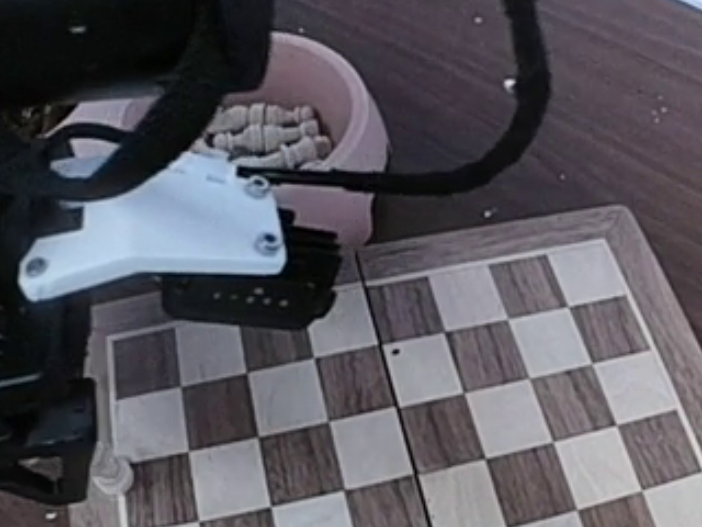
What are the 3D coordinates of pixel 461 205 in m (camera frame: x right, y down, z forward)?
(0.060, -0.032, 0.400)

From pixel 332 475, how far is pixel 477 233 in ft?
0.454

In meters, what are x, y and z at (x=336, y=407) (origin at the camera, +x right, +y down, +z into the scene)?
(-0.006, 0.059, 0.305)

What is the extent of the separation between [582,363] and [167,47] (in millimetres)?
245

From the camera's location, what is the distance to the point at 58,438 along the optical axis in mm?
190

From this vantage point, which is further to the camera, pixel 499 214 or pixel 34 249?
pixel 499 214

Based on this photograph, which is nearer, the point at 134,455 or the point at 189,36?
the point at 189,36

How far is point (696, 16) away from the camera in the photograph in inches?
20.24

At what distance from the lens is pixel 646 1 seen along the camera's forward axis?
52.4 centimetres

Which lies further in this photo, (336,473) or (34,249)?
(336,473)

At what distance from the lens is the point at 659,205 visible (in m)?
0.398

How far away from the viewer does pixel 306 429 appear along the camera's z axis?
300mm

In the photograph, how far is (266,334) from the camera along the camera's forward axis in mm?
327

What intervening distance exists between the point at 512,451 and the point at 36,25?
24.0 centimetres

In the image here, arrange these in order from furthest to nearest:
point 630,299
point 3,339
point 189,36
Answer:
1. point 630,299
2. point 3,339
3. point 189,36

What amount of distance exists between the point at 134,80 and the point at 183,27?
0.016 metres

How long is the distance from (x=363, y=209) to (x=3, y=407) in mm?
230

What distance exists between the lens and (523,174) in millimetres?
413

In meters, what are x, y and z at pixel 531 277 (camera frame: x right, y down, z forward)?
(0.084, 0.006, 0.340)

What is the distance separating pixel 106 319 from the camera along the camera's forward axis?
0.336m

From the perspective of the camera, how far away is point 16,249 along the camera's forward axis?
18.6cm

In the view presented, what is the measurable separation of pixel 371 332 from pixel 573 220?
0.120 metres

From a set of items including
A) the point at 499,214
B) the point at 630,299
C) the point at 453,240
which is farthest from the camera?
the point at 499,214
